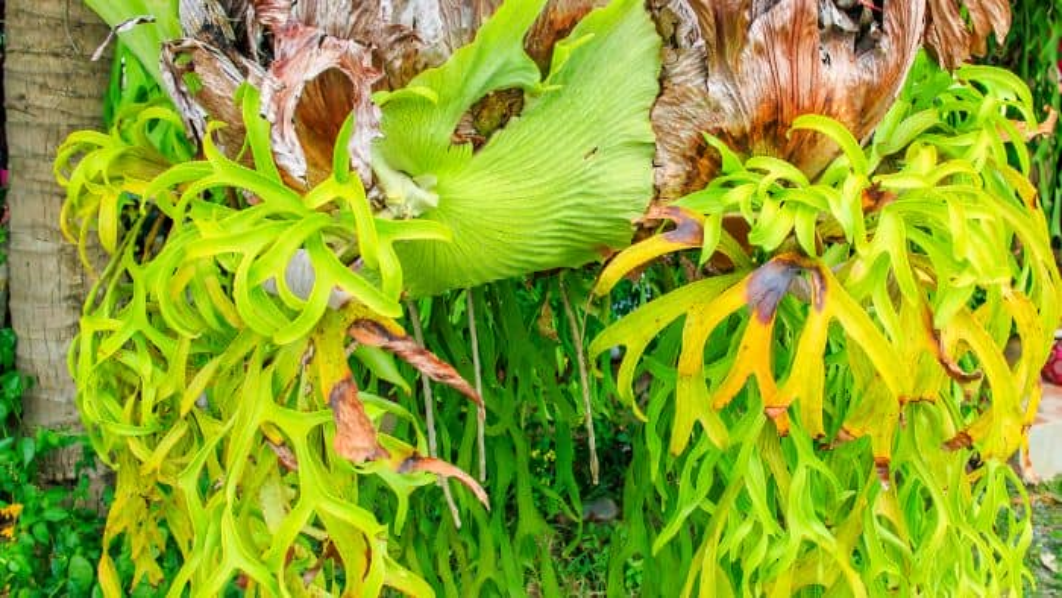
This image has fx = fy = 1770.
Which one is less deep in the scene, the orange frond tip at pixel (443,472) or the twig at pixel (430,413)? orange frond tip
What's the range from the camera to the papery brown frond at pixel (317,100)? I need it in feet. 6.3
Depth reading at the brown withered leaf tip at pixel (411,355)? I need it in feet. 6.1
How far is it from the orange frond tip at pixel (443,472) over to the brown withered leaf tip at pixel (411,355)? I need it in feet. 0.4
